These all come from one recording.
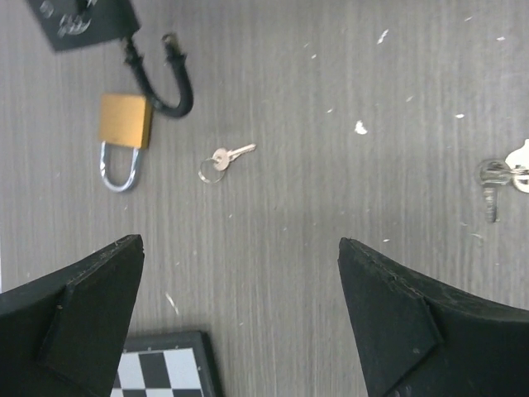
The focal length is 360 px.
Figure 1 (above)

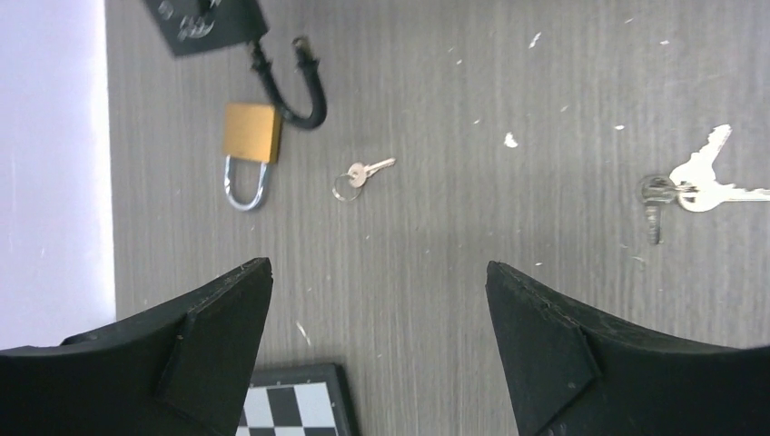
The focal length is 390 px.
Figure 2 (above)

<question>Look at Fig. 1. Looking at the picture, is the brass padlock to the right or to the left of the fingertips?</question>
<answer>Left</answer>
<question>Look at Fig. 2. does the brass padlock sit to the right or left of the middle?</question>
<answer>Left</answer>
